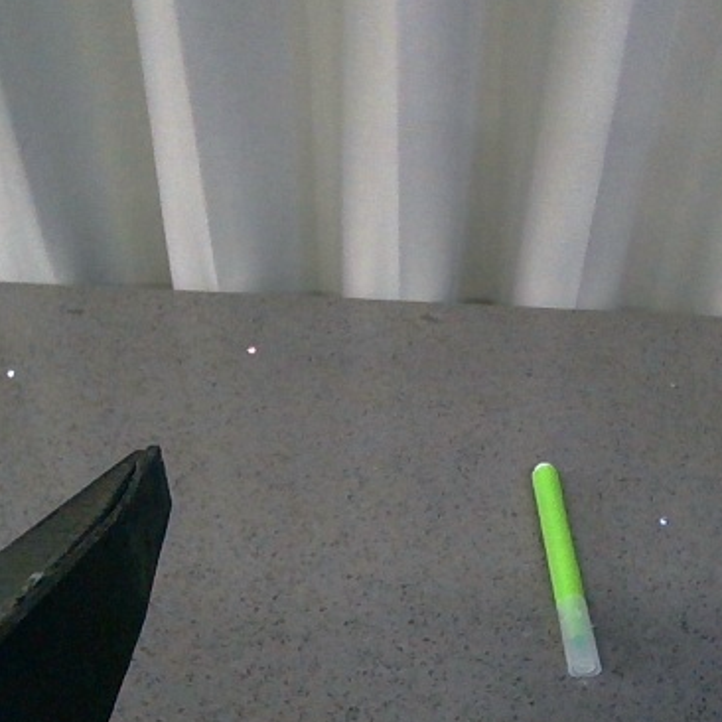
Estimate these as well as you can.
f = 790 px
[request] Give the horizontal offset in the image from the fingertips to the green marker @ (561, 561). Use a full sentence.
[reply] Lining my fingers up with the green marker @ (561, 561) takes a sideways move of 7.3 centimeters right.
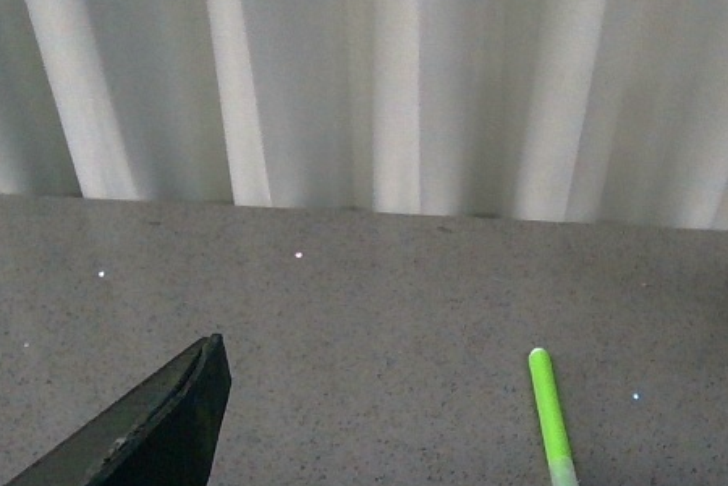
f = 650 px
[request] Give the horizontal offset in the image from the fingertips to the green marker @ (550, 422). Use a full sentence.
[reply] Lining my fingers up with the green marker @ (550, 422) takes a sideways move of 7.4 centimeters right.
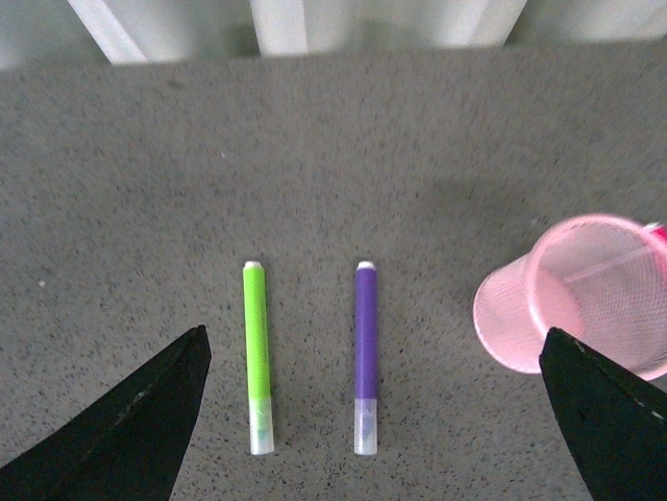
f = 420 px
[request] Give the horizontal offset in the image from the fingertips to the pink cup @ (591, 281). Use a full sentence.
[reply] Lining my fingers up with the pink cup @ (591, 281) takes a sideways move of 15.2 centimeters right.
